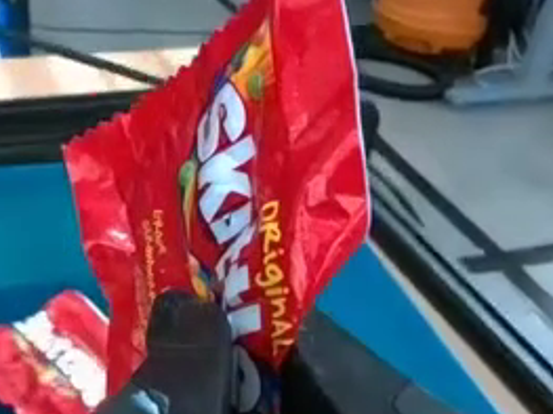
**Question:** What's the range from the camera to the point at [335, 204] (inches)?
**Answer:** Roughly 3.3in

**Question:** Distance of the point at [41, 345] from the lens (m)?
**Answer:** Roughly 0.286m

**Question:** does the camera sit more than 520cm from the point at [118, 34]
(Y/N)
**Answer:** N

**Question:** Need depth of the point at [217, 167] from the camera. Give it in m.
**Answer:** Roughly 0.097m

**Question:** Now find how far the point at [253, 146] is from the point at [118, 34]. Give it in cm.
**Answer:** Roughly 267.2cm

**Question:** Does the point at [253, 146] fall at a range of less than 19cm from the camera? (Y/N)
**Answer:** Y

